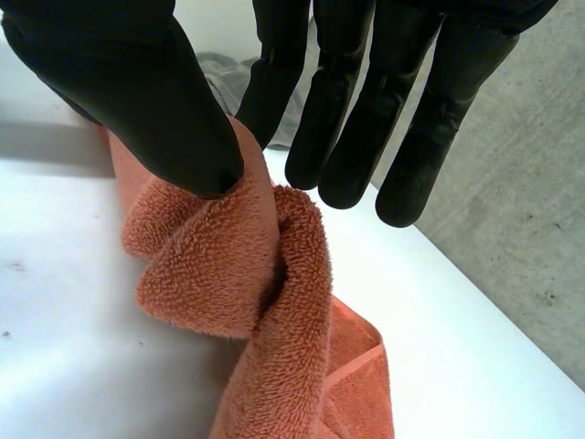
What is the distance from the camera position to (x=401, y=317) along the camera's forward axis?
0.432m

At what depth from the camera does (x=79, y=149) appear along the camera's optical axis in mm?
355

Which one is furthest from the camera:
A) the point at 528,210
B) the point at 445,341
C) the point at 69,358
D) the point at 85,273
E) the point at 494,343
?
the point at 528,210

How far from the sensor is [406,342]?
15.74 inches

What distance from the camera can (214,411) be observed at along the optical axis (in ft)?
0.765

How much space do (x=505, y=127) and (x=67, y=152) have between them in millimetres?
665

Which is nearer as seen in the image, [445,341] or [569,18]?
[445,341]

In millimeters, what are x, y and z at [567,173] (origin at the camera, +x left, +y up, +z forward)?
(-447, 69, 573)

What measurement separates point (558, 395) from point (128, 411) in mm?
575

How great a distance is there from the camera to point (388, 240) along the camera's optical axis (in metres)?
0.595

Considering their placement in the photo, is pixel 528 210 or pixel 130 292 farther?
pixel 528 210

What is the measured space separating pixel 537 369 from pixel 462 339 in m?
0.161

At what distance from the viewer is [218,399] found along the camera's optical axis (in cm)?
24.0

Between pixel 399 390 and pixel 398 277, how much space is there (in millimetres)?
198

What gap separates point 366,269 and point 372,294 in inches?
1.81

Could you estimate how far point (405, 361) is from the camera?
373 millimetres

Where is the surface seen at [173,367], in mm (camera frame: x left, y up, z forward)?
(77, -101, 239)

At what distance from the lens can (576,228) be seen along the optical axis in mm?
567

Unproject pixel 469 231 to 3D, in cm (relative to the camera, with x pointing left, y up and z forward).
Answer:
(-33.8, -2.9, 67.3)

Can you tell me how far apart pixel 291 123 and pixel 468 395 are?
0.505m

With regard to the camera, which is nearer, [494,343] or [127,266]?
[127,266]

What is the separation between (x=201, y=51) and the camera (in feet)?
2.532

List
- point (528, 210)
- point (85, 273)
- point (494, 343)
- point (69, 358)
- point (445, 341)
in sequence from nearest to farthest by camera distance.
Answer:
point (69, 358) → point (85, 273) → point (445, 341) → point (494, 343) → point (528, 210)
